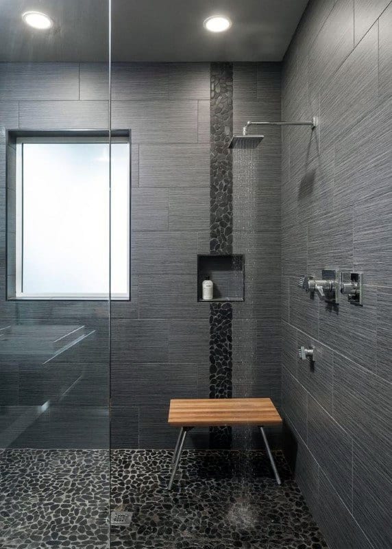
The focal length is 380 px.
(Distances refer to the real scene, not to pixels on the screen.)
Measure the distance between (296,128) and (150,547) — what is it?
237 centimetres

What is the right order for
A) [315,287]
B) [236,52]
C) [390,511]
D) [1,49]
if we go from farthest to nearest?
1. [236,52]
2. [315,287]
3. [390,511]
4. [1,49]

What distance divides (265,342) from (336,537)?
1.24m

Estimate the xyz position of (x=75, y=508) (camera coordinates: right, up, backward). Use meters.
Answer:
(-0.29, -0.56, -0.93)

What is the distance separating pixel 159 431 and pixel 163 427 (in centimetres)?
4

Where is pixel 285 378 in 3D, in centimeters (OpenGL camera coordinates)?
(61, -71, -261)

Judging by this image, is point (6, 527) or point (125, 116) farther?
point (125, 116)

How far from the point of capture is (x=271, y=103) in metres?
2.68

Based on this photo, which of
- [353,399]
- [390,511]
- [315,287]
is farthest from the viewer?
[315,287]

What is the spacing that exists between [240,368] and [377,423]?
4.77 feet

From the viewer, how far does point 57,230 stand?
3.05 ft

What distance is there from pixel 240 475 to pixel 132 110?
2529 millimetres

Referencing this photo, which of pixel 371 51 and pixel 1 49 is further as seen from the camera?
pixel 371 51

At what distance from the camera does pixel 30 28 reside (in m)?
0.85

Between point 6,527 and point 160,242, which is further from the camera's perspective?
point 160,242

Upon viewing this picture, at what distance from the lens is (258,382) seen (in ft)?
8.95

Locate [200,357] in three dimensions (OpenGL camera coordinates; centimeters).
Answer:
(3, -58, -272)

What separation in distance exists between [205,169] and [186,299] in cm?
93

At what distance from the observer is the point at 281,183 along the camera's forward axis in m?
2.68

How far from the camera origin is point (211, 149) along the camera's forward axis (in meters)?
2.70

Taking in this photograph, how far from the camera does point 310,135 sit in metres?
2.08

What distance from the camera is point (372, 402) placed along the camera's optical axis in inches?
53.8

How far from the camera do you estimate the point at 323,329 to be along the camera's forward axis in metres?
1.89
